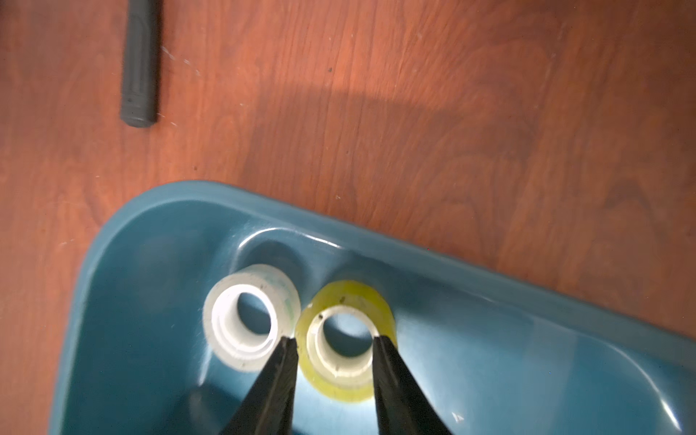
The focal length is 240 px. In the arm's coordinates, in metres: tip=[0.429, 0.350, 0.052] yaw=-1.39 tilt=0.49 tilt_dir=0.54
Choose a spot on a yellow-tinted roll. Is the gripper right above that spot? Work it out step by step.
Yellow-tinted roll: pixel (346, 297)
Where the gripper would land: (351, 324)
Gap right in the image ≈ -0.001 m
Gap up in the image ≈ 0.015 m
Image right, in the arm's axes = (cos(yaw), sin(yaw)) = (cos(-1.39), sin(-1.39)) = (0.180, -0.984)
Image up, in the arm's axes = (-sin(yaw), cos(yaw)) = (0.984, 0.180)
Move = gap right × image right + gap up × image up = -0.001 × (0.180, -0.984) + 0.015 × (0.984, 0.180) = (0.015, 0.004) m
New position = tip + move = (0.429, 0.350) + (0.015, 0.004) = (0.444, 0.354) m
Distance to move = √(0.015² + 0.004²) = 0.016 m
Lined up (within 0.02 m)? 0.016 < 0.02, so yes
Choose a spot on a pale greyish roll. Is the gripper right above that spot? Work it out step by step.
Pale greyish roll: pixel (245, 313)
Where the gripper would land: (351, 324)
Gap right in the image ≈ -0.060 m
Gap up in the image ≈ -0.001 m
Image right, in the arm's axes = (cos(yaw), sin(yaw)) = (cos(-1.39), sin(-1.39)) = (0.180, -0.984)
Image up, in the arm's axes = (-sin(yaw), cos(yaw)) = (0.984, 0.180)
Move = gap right × image right + gap up × image up = -0.060 × (0.180, -0.984) + (-0.001) × (0.984, 0.180) = (-0.012, 0.059) m
New position = tip + move = (0.429, 0.350) + (-0.012, 0.059) = (0.417, 0.409) m
Distance to move = √((-0.012)² + 0.059²) = 0.060 m
Lined up (within 0.02 m)? 0.060 ≥ 0.02, so no
